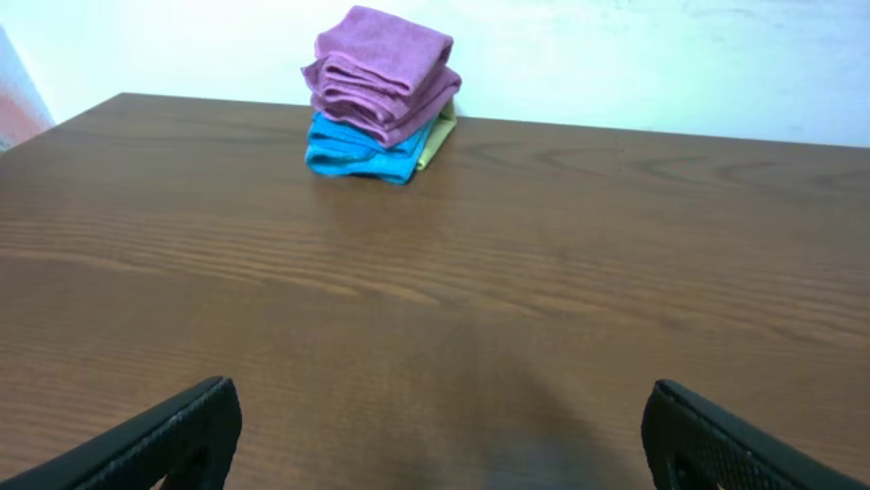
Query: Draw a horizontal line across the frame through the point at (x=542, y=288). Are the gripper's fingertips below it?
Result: yes
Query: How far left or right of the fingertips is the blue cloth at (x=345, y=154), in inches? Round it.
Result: 4 in left
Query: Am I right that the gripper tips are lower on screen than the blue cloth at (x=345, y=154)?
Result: yes
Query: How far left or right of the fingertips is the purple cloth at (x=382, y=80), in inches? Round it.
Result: 2 in left
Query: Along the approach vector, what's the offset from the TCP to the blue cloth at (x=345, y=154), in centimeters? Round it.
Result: 38 cm
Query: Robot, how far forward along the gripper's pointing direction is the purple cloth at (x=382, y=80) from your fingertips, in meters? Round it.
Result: 0.36 m
